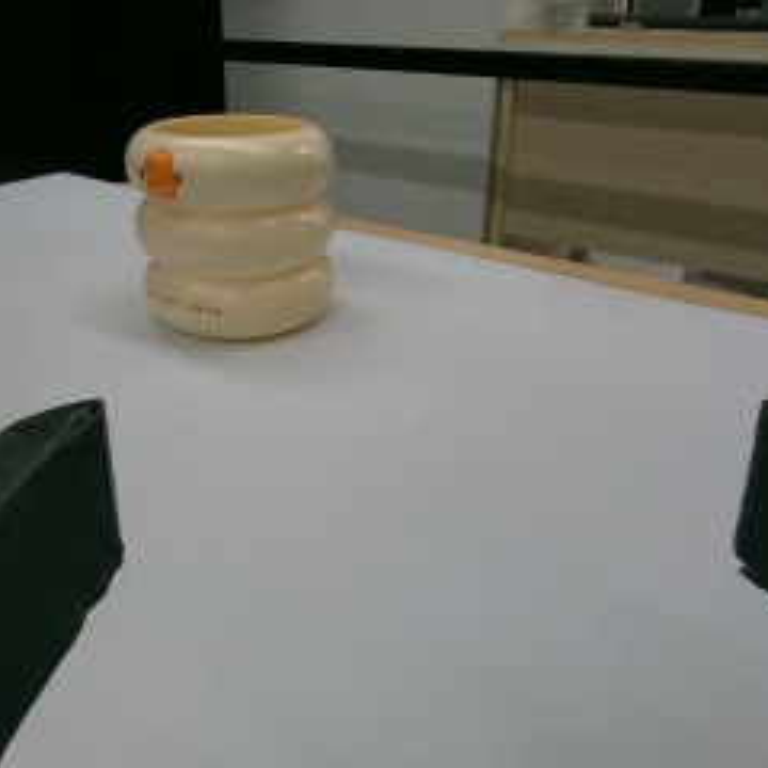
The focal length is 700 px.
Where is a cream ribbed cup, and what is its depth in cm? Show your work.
Location: (232, 225)
Endpoints: (136, 228), (331, 228)
Apparent span = 331 - 136 = 195 px
True span: about 9.6 cm
Depth = focal length * true span / apparent span = 700 * 9.6 / 195 = 34.5 cm
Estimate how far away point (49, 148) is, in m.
1.511
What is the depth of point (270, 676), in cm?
17.8
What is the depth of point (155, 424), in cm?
28.6
